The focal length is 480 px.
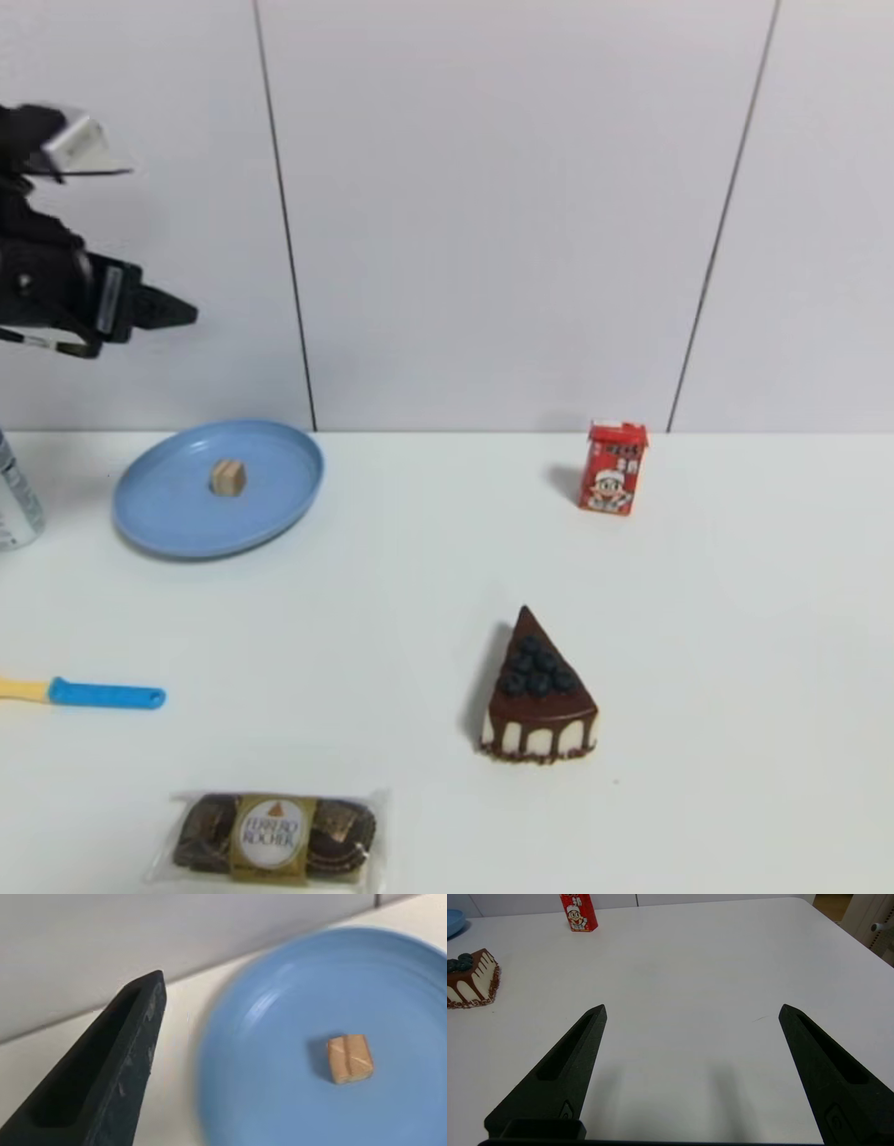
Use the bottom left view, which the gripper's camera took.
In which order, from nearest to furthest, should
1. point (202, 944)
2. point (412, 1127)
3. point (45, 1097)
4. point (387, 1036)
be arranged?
point (45, 1097), point (412, 1127), point (387, 1036), point (202, 944)

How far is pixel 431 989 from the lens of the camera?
1.019 ft

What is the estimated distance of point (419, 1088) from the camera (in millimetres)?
301

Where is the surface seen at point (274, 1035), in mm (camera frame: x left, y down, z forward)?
(-37, 11, 337)

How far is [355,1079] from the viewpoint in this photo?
1.004ft

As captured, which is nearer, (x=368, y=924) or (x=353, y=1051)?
(x=353, y=1051)

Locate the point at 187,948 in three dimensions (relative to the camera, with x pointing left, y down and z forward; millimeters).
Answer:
(25, -52, 342)

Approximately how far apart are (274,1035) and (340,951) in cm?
7.7

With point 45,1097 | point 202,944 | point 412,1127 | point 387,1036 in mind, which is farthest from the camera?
point 202,944

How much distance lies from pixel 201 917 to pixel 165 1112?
13.9 centimetres

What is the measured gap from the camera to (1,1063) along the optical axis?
1.292 feet

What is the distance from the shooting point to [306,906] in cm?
33.1

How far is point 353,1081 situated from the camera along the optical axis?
30.9 centimetres

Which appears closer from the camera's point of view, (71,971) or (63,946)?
(63,946)

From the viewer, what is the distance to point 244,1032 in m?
0.340

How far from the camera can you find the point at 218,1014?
13.32 inches

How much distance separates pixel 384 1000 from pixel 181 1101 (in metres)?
0.160

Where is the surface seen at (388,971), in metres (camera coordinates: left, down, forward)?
(-0.118, -0.034, 0.326)

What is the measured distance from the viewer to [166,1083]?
13.86 inches

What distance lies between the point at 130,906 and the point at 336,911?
0.501ft

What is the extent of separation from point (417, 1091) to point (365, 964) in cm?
9.6

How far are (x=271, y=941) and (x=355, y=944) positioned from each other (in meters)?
0.066
